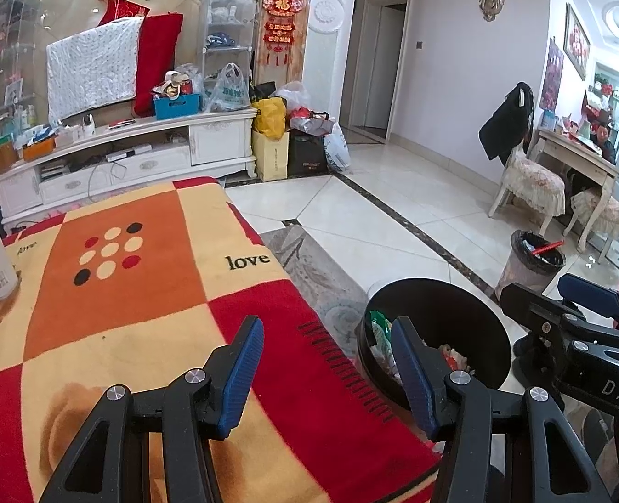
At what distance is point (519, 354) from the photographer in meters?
0.813

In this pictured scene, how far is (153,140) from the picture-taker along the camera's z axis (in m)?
1.573

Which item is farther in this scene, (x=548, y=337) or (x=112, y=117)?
(x=112, y=117)

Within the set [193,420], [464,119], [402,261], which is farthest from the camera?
[464,119]

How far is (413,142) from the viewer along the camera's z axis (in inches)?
115.20

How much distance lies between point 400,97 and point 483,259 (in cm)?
249.2

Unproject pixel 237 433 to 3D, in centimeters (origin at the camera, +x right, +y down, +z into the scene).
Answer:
(-5.8, 13.9, 18.0)

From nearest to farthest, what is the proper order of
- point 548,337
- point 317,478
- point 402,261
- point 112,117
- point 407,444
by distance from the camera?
point 548,337 < point 317,478 < point 407,444 < point 402,261 < point 112,117

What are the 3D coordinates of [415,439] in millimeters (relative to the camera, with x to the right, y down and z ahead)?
(85, 154, 183)

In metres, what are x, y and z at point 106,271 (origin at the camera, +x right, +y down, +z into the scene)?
(-0.275, 0.025, 0.310)

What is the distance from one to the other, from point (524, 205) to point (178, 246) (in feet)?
8.719

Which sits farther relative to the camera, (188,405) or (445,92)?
(445,92)

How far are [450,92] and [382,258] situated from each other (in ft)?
7.333

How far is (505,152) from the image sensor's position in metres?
1.529

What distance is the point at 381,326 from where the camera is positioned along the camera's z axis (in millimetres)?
328

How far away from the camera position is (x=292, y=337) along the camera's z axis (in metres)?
0.266

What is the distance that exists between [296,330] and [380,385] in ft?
0.341

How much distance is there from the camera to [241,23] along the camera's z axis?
133.9 centimetres

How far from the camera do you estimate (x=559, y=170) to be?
1808 millimetres

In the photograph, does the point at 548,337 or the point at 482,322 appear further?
the point at 482,322

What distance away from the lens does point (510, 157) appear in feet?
5.087

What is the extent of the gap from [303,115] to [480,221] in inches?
55.64

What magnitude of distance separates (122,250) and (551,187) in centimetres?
208.3
